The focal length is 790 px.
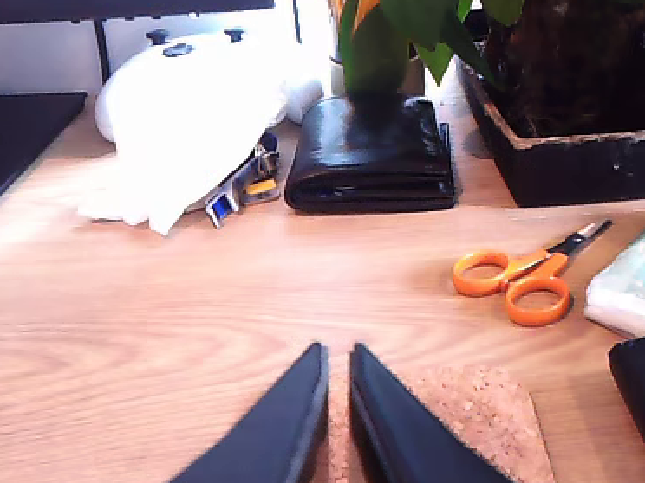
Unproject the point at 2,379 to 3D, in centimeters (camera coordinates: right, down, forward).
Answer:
(-14.0, 6.1, 35.1)

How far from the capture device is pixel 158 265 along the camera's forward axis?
0.413m

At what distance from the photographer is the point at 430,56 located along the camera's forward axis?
17.40 inches

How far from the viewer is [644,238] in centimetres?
36.5

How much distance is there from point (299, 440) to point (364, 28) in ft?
1.385

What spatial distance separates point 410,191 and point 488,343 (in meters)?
0.119

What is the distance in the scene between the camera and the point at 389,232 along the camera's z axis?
419 millimetres

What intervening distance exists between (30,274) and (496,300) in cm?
24.0

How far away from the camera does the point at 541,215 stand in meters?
0.419

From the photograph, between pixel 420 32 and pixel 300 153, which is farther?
pixel 300 153

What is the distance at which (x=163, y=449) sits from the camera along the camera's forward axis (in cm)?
30.9

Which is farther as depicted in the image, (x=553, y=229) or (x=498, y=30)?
(x=498, y=30)

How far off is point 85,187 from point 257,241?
13.7 cm

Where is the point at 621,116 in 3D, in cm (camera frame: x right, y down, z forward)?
(17.6, -7.4, 46.1)

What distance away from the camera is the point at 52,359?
0.359 metres

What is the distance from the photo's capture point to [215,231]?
437 mm

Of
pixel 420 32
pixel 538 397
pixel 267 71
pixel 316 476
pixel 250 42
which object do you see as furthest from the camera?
pixel 250 42

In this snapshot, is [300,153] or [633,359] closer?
[633,359]

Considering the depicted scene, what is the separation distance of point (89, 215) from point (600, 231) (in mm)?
280

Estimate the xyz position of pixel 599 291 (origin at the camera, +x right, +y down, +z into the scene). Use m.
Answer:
(0.117, 0.021, 0.336)

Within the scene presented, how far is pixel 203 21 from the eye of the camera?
57.1 cm

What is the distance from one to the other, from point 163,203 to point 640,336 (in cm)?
25.4

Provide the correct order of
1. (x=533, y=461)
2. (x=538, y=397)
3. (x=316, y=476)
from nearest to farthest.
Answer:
1. (x=316, y=476)
2. (x=533, y=461)
3. (x=538, y=397)
